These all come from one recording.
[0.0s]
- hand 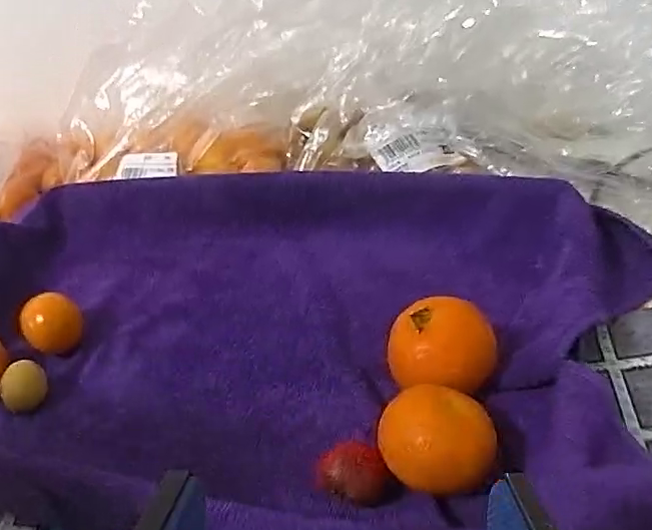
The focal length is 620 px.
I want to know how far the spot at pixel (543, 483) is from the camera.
6.6in
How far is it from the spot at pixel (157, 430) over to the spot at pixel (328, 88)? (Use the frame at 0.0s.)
10.0in
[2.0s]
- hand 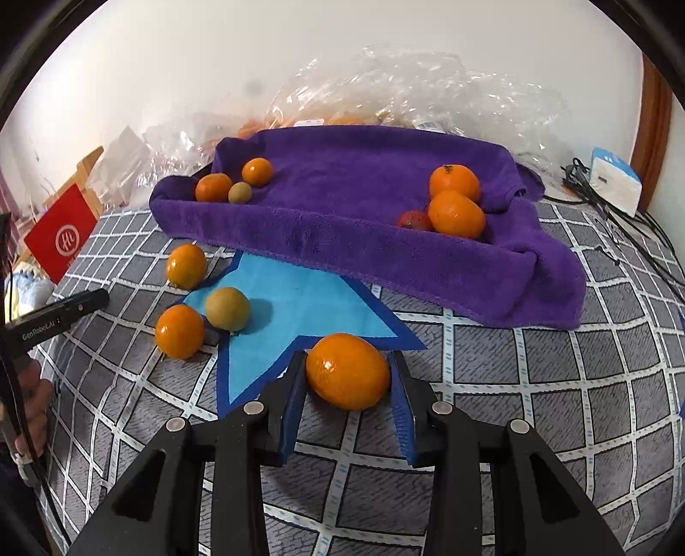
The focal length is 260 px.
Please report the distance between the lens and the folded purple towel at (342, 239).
5.8in
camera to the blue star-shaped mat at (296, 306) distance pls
6.1in
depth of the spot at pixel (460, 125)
10.5in
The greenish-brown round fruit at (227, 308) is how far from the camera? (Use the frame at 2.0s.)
5.3in
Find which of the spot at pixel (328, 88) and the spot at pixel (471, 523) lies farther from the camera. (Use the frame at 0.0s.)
The spot at pixel (328, 88)
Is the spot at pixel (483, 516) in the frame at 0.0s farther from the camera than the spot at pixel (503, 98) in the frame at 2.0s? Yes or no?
No
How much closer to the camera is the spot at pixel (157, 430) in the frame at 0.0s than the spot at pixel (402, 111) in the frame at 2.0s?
1.8in
